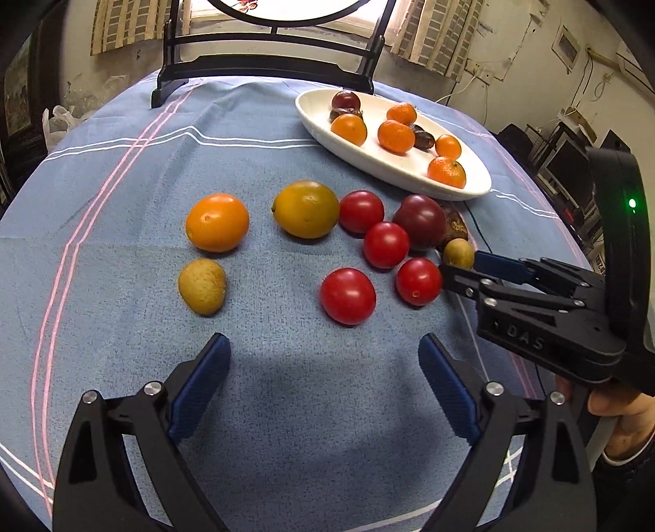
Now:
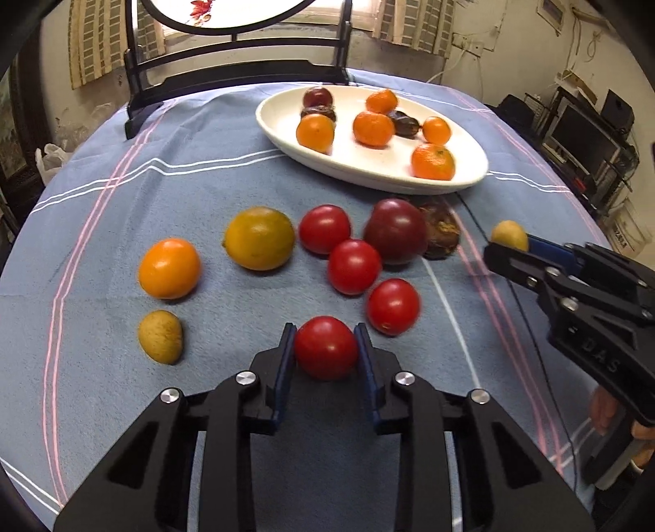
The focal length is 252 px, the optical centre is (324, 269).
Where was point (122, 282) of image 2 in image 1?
[154, 233]
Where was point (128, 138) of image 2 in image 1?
[153, 107]
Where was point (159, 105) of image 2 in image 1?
[185, 81]
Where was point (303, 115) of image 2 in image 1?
[335, 113]
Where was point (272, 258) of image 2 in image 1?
[321, 225]
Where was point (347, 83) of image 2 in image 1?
[371, 92]
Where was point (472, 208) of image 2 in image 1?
[475, 216]
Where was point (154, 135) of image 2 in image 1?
[183, 107]
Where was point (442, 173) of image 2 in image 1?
[455, 183]
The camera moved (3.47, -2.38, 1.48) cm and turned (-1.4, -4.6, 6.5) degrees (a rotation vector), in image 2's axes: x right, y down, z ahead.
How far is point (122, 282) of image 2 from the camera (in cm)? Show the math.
In image 1: (154, 233)
Lens distortion: too large to triangulate
Depth by eye ≈ 13.0 cm
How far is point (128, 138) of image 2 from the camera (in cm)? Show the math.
In image 1: (153, 107)
Lens distortion: too large to triangulate
Depth by eye ≈ 25.7 cm
